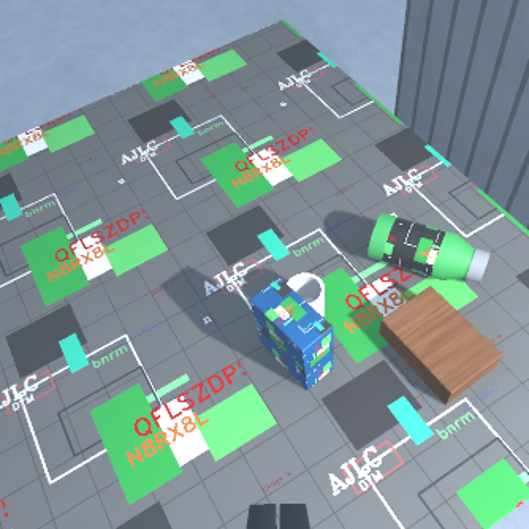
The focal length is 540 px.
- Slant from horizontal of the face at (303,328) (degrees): 0
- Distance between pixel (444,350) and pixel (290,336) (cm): 13.6
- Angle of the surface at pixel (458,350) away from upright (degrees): 90
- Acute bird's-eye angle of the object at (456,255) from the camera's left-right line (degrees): 26
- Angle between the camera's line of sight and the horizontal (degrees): 55
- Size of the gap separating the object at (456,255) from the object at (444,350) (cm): 1.7
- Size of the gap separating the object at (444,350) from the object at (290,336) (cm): 5.4
